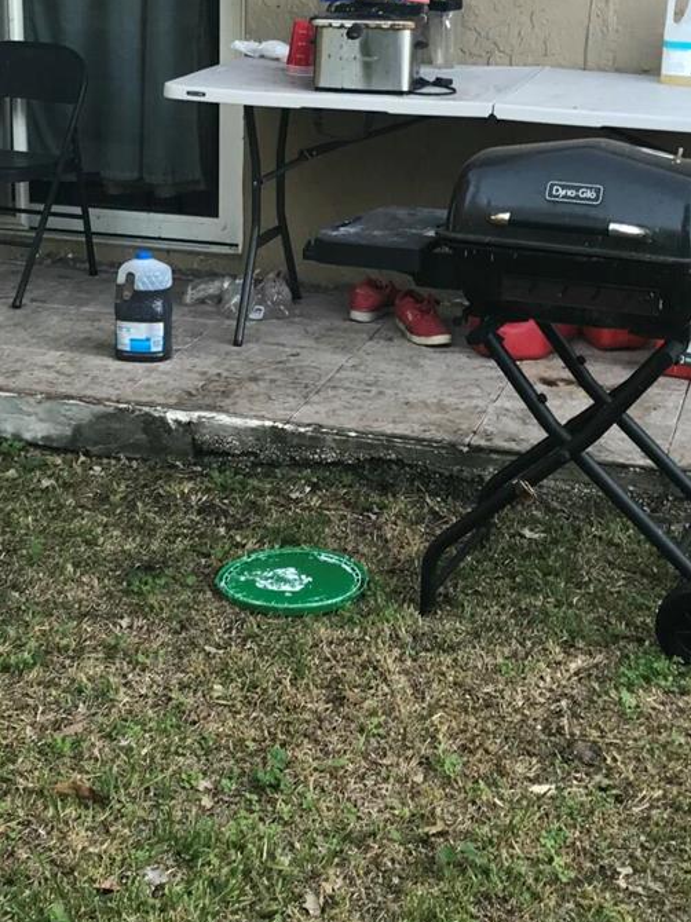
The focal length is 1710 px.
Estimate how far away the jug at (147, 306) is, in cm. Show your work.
Edges: (145, 251), (142, 362)
True size ≈ 30.3 cm
Size in pixels = sqrt((145 - 142)^2 + (362 - 251)^2) = 111 px
Distance = focal length * true size / size in pixels = 1710 * 30.3 / 111 = 466.8 cm
